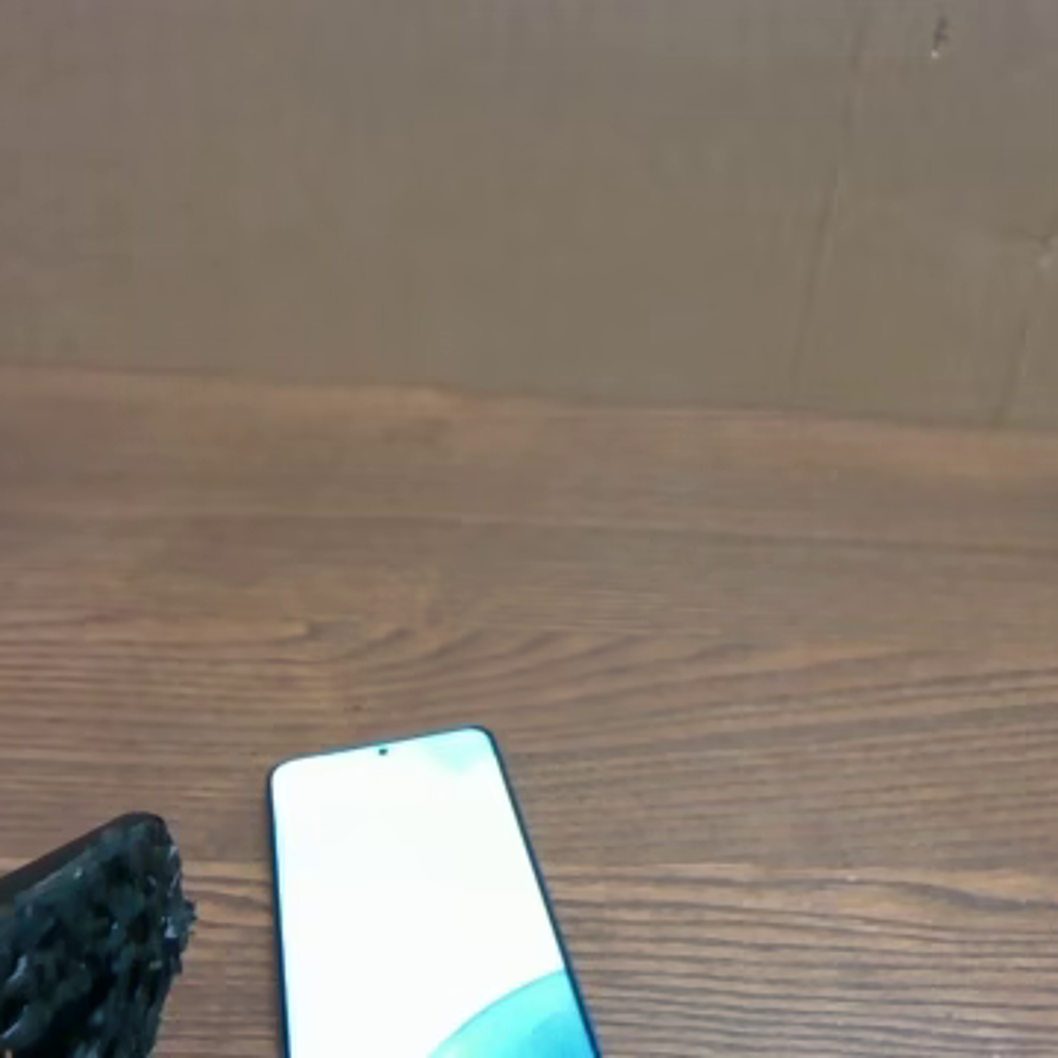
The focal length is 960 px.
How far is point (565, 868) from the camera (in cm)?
30.1
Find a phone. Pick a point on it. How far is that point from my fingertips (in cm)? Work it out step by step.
Where the fingertips would meet: pixel (641, 867), depth ~ 9.5 cm
Phone: pixel (418, 927), depth ~ 26.6 cm
Ahead = object depth - fingertip depth = 26.6 - 9.5 = 17.1 cm
Right of the fingertips ~ -6.4 cm
Down from the fingertips ~ 7.7 cm
Distance = sqrt(ahead**2 + right**2 + down**2) = sqrt(17.1**2 + (-6.4)**2 + 7.7**2) = 19.8 cm
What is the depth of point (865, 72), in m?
0.540
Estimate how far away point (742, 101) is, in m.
0.543
